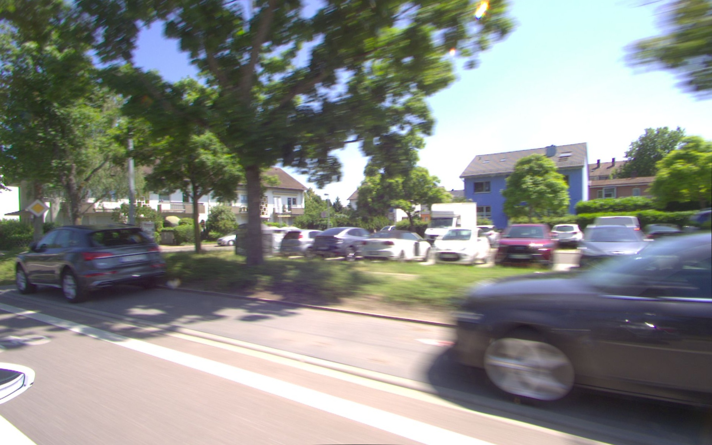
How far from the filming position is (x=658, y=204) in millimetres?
24811

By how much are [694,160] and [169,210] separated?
43.9 metres

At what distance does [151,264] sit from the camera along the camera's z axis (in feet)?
28.0

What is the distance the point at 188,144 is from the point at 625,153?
84292 millimetres

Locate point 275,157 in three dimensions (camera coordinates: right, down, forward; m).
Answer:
(-2.00, -1.70, 8.96)

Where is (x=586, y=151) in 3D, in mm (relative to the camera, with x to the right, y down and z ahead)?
(24914, -8053, 39416)

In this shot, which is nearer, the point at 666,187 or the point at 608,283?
the point at 608,283

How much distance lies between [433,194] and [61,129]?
26.1 metres

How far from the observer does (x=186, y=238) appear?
112 feet

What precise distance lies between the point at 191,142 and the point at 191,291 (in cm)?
612

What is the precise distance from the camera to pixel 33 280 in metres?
9.27

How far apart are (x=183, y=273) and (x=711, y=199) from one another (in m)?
29.3

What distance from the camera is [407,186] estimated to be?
31.4 m

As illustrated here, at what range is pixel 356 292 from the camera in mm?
7099

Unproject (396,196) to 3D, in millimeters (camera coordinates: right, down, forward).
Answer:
(4059, -3190, 36853)

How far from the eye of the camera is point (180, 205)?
1558 inches

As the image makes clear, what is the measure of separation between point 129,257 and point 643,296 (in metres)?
9.13

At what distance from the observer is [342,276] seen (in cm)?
758

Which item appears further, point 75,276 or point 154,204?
point 154,204

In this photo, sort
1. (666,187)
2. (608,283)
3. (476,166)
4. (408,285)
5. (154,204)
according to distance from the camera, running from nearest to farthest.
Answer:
(608,283) → (408,285) → (666,187) → (154,204) → (476,166)

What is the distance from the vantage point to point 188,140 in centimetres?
1134

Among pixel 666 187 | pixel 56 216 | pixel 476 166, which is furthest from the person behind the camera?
pixel 476 166

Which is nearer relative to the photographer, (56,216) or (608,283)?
(608,283)
